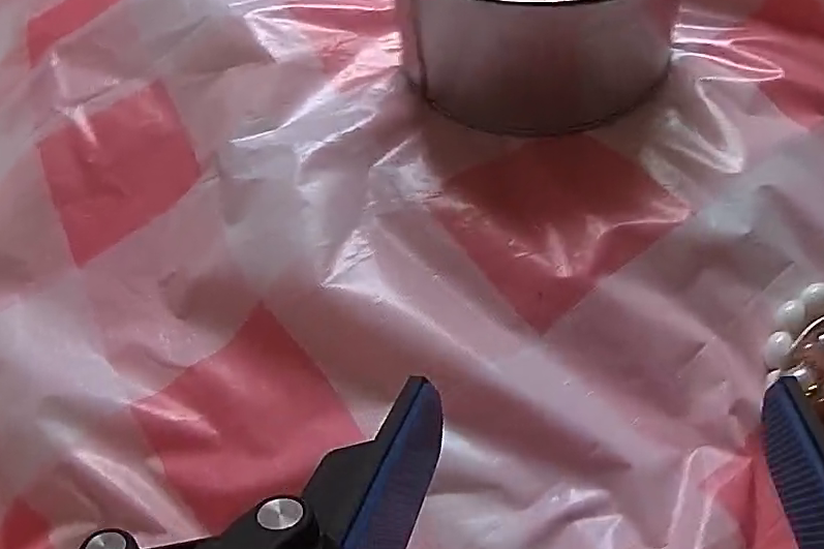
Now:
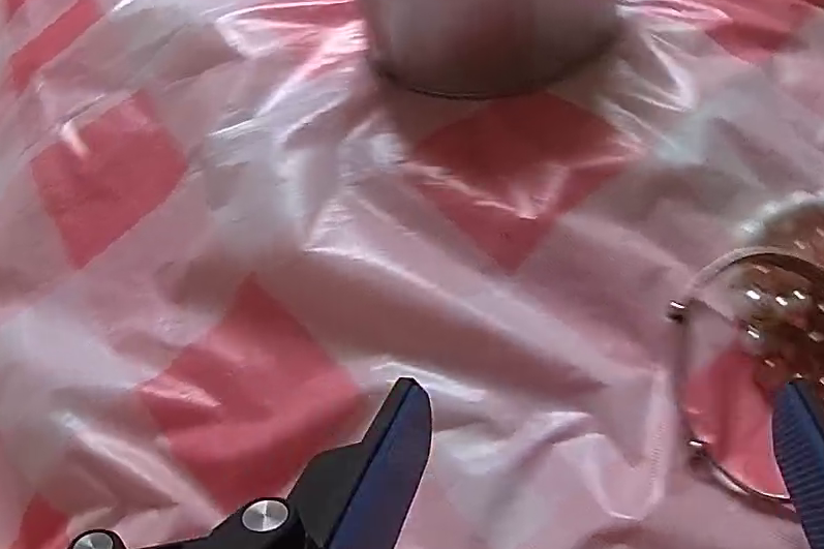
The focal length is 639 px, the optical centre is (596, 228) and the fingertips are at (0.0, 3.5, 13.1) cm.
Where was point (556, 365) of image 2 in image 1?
[580, 439]
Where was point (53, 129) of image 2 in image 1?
[64, 111]
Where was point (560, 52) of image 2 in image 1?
[610, 95]
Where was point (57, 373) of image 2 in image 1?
[49, 378]
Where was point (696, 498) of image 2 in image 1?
out of view
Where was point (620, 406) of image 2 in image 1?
[644, 489]
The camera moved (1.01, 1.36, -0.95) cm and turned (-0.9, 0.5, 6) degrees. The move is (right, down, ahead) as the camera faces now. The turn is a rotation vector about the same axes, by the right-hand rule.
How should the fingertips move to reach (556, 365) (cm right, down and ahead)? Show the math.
In image 1: (580, 439)
Lens distortion: too large to triangulate
Estimated depth ≈ 15.7 cm
Right of the camera = (x - centre x) · depth / focal length = (556 - 596) · 15.7 / 639 = -1.0 cm
Down from the camera = (y - centre y) · depth / focal length = (365 - 228) · 15.7 / 639 = 3.4 cm
From the fingertips = (right, down, depth) - fingertips = (-1.0, 3.4, 15.7) - (0.0, 3.5, 13.1) = (-1.0, -0.1, 2.6) cm
Between the fingers? no
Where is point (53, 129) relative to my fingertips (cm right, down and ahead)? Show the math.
In image 1: (64, 111)
Lens distortion: too large to triangulate
Estimated depth ≈ 18.3 cm
Right of the camera ≈ -21.6 cm
Down from the camera ≈ -3.9 cm
From the fingertips = (right, down, depth) - fingertips = (-21.6, -3.9, 18.3) - (0.0, 3.5, 13.1) = (-21.6, -7.4, 5.2) cm
Between the fingers? no
